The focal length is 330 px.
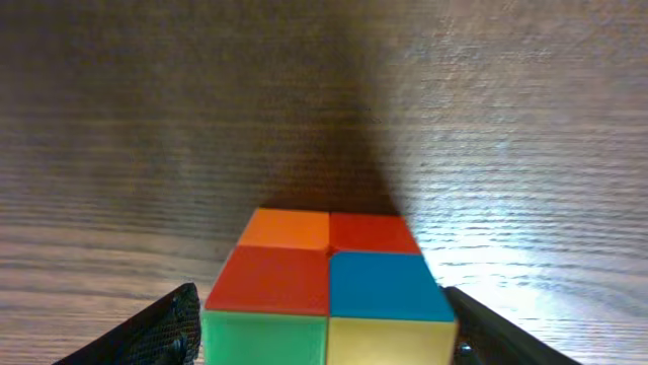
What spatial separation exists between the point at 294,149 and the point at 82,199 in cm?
7.7

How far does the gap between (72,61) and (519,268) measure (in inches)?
6.37

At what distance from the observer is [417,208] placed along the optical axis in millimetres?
110

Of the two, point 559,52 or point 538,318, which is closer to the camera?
point 559,52

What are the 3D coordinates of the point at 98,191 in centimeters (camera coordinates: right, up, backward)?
(-7.7, -0.3, -11.2)

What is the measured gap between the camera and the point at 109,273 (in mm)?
121

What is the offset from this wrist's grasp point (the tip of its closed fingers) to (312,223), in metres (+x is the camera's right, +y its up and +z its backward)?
(-0.003, 0.022, -0.008)

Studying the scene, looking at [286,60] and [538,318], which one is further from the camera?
[538,318]

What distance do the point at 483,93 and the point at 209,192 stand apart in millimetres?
93

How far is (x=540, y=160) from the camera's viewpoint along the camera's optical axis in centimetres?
10.4

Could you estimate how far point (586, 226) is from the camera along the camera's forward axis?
11.0 centimetres

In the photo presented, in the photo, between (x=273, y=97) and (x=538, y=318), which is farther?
(x=538, y=318)

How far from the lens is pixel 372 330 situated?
0.065 metres

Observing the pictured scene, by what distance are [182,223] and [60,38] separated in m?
0.067

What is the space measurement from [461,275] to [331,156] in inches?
2.50

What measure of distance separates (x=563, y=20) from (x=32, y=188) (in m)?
0.177

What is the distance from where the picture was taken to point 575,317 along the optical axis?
12.1 centimetres

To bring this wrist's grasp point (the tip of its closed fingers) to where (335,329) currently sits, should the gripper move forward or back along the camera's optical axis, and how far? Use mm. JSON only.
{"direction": "back", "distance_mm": 30}

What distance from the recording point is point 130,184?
0.111 m

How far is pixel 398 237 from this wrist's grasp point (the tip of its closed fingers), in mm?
29

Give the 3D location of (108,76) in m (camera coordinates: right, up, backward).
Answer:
(-0.065, 0.032, -0.100)

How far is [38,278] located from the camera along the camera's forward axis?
0.403 feet

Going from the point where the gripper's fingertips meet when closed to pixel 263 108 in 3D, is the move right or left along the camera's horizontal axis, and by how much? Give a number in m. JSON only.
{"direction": "left", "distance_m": 0.018}

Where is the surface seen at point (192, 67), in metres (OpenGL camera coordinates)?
(-0.039, 0.034, -0.099)

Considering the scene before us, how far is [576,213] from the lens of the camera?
0.357 ft
